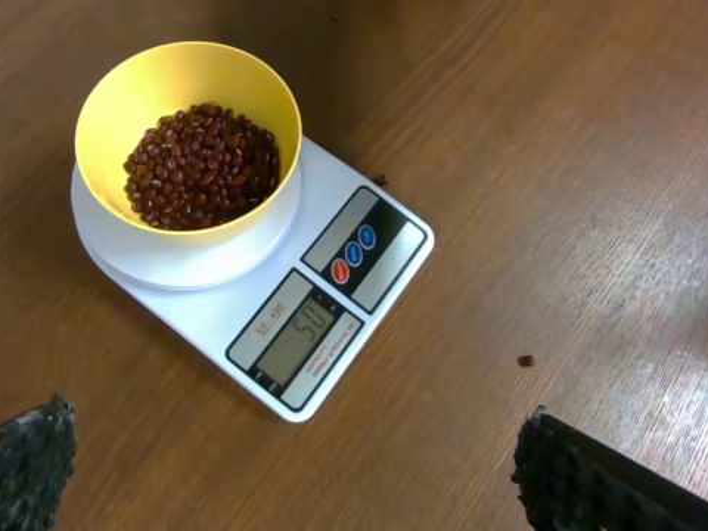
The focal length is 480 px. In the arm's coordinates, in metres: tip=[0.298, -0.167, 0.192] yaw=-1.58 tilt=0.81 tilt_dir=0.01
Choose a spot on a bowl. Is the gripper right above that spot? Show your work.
Bowl: pixel (182, 74)
Spot straight below the gripper: (305, 439)
Error right in the image: about -0.075 m
Error up in the image: about 0.205 m
Image right, in the arm's axes = (cos(yaw), sin(yaw)) = (cos(-1.58), sin(-1.58)) = (-0.009, -1.000)
Image up, in the arm's axes = (-sin(yaw), cos(yaw)) = (1.000, -0.009)
Move = error right * image right + error up * image up = -0.075 * (-0.009, -1.000) + 0.205 * (1.000, -0.009) = (0.206, 0.073) m
New position = tip + move = (0.298, -0.167) + (0.206, 0.073) = (0.504, -0.094) m
Length of the move = sqrt(0.206^2 + 0.073^2) = 0.219 m
Lined up (within 0.02 m)? 0.219 >= 0.02, so no
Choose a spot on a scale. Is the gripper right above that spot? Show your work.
Scale: pixel (278, 297)
Spot straight below the gripper: (305, 439)
Error right in the image: about -0.017 m
Error up in the image: about 0.081 m
Image right, in the arm's axes = (cos(yaw), sin(yaw)) = (cos(-1.58), sin(-1.58)) = (-0.009, -1.000)
Image up, in the arm's axes = (-sin(yaw), cos(yaw)) = (1.000, -0.009)
Move = error right * image right + error up * image up = -0.017 * (-0.009, -1.000) + 0.081 * (1.000, -0.009) = (0.081, 0.016) m
New position = tip + move = (0.298, -0.167) + (0.081, 0.016) = (0.379, -0.151) m
Length of the move = sqrt(0.081^2 + 0.016^2) = 0.083 m
Lined up (within 0.02 m)? 0.083 >= 0.02, so no
